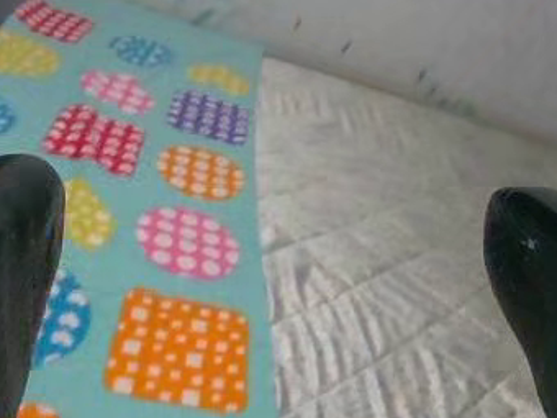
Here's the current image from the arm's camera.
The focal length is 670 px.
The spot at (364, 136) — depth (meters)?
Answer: Maybe 1.233 m.
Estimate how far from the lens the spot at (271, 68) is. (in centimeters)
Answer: 135.3 cm or so.
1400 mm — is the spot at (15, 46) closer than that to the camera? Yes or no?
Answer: yes
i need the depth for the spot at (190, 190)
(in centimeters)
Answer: Approximately 88.4 cm.
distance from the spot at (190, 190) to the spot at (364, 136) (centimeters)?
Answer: About 45.8 cm apart.
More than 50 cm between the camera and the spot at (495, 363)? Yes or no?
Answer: yes
